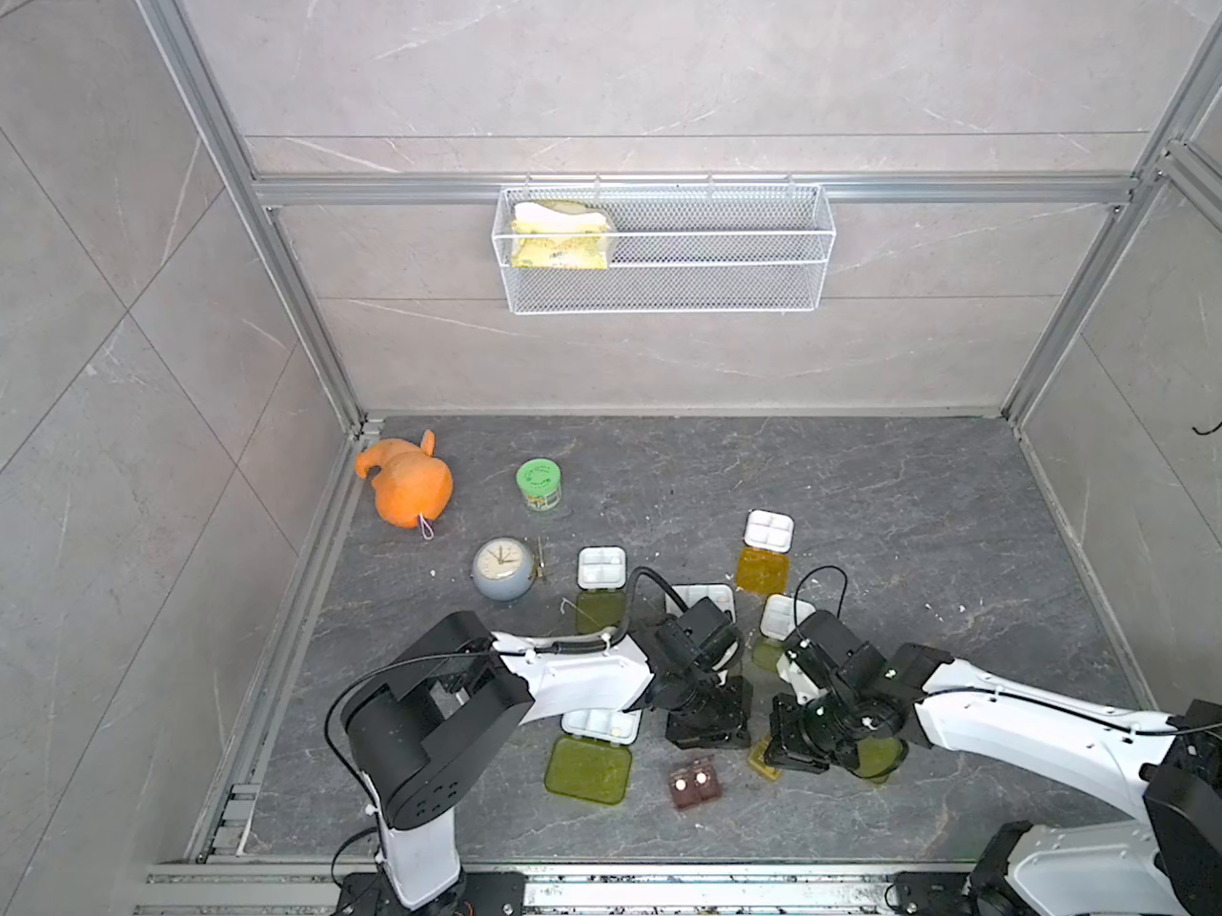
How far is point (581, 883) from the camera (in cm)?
77.8
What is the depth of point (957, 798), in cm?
83.0
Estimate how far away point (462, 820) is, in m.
0.818
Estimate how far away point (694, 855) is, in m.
0.791
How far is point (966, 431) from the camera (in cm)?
121.3
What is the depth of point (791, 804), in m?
0.826
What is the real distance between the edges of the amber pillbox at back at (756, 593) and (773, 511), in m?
0.137
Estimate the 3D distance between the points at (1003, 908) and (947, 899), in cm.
11.9
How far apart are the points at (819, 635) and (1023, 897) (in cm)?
28.9
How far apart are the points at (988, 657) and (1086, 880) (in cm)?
41.3
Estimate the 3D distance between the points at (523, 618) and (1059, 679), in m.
0.730
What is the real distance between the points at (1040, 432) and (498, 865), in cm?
112.1
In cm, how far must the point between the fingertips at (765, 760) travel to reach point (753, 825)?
7.4
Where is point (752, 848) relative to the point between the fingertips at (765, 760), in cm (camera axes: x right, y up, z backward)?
-2.0, -8.9, 3.0
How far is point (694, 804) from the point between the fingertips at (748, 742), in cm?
9.7
